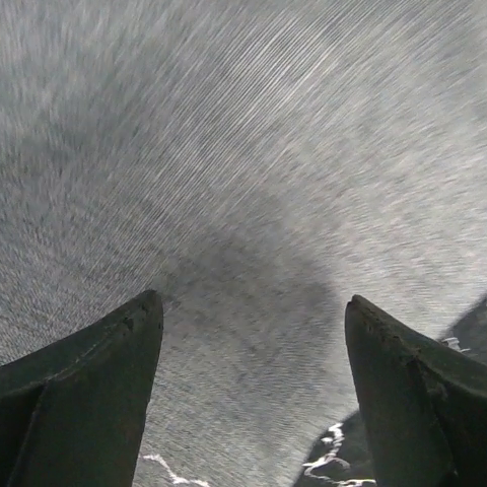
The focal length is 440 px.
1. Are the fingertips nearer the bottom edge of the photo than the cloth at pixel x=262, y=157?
Yes.
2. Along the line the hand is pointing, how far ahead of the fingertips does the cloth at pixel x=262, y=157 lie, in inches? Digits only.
1.2
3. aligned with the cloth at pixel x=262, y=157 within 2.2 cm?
No.
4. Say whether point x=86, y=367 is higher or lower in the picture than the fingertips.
Lower.
